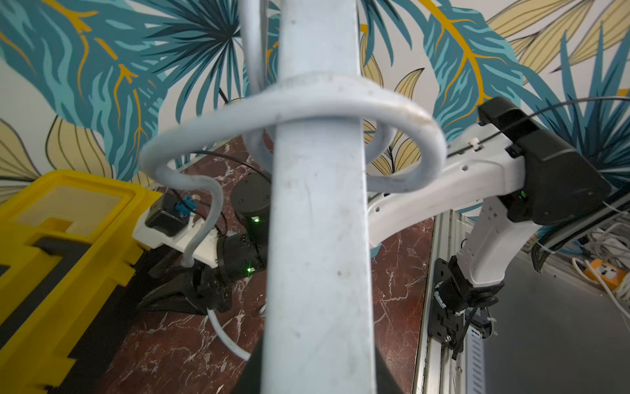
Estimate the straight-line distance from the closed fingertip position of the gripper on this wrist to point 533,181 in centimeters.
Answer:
25.5

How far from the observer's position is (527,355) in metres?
0.48

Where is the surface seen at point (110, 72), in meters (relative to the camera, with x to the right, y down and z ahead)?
(-0.395, -0.225, 0.426)

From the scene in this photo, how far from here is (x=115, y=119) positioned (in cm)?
46.5

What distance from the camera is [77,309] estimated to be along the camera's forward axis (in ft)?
0.83

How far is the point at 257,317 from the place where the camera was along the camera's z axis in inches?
16.81

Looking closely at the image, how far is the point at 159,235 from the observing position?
23.0 cm

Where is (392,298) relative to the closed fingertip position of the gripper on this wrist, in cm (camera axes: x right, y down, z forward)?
(17.8, 17.0, 41.0)

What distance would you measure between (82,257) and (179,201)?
15.0 centimetres

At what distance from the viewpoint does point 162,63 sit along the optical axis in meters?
0.50

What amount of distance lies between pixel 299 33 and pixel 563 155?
0.26m

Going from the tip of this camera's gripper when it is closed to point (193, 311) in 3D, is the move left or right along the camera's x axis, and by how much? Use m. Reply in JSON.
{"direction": "left", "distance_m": 0.155}

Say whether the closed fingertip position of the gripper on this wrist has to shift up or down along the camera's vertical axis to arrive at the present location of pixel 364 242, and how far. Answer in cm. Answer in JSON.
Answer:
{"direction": "up", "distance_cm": 3.9}

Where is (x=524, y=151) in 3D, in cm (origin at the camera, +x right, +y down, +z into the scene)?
(20.0, -3.9, 20.9)

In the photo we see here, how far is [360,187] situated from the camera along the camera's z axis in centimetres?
6.0

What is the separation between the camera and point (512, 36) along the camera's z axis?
461 millimetres

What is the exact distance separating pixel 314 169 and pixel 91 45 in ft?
1.85

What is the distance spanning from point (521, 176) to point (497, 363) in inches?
17.84

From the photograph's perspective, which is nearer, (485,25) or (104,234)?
(104,234)

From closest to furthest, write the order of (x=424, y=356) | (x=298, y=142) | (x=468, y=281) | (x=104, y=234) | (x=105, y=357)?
(x=298, y=142), (x=104, y=234), (x=105, y=357), (x=468, y=281), (x=424, y=356)

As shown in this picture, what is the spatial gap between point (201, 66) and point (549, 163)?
2.336 feet

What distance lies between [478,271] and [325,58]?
1.446ft

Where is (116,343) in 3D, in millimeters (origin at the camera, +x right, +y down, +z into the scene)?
(-310, 216, 345)

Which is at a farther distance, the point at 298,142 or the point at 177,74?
the point at 177,74

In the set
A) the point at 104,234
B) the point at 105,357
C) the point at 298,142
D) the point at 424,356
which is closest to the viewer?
the point at 298,142

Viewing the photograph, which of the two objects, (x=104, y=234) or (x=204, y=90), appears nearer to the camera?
(x=104, y=234)

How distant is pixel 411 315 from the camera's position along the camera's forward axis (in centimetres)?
48.9
